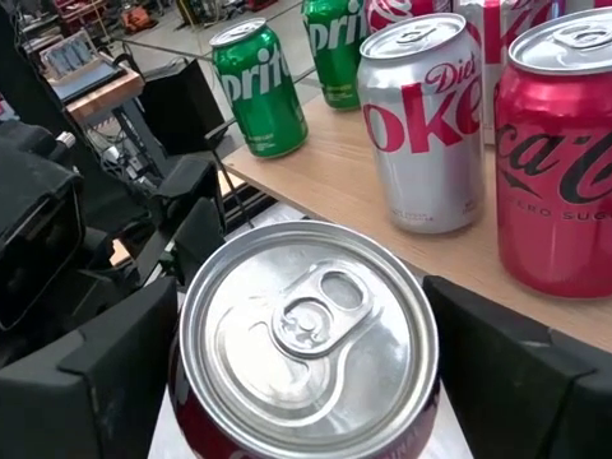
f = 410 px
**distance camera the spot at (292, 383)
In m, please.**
Approximately 0.08 m.

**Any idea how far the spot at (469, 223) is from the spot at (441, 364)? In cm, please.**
Close to 19 cm.

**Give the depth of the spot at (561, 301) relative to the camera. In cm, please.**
Somewhere near 22 cm.

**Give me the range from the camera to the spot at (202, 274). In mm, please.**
Estimated at 88 mm.

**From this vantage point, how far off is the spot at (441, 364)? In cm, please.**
It's 10 cm away.

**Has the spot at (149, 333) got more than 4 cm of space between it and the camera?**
yep

